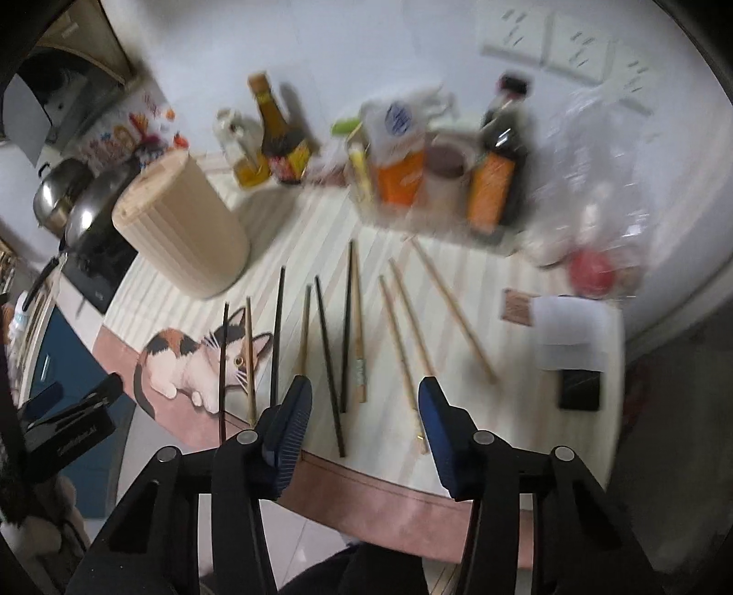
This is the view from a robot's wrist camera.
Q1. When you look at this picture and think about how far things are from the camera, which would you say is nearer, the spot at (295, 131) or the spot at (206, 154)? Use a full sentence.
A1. Of the spot at (295, 131) and the spot at (206, 154), the camera is closer to the spot at (295, 131).

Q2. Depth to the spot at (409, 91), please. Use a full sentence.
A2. The z-distance from the camera to the spot at (409, 91) is 30.8 centimeters.

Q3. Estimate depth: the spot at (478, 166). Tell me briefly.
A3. The spot at (478, 166) sits 28.5 centimeters from the camera.

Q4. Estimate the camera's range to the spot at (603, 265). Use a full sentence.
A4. From the viewpoint of this photo, the spot at (603, 265) is 26.9 centimeters away.

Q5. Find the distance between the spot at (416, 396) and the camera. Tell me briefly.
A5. The depth of the spot at (416, 396) is 31.3 centimeters.

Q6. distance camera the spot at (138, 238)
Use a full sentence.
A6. The range from the camera to the spot at (138, 238) is 26.5 centimeters.

